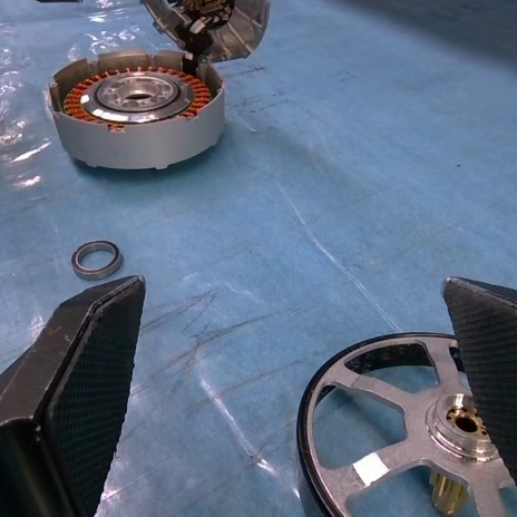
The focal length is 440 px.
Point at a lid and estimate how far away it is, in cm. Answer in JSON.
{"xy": [216, 20], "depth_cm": 24.4}
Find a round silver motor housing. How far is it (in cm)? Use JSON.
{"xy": [152, 144], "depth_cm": 21.6}
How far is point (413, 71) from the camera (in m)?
0.336
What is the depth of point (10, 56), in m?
0.344
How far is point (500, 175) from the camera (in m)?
0.240
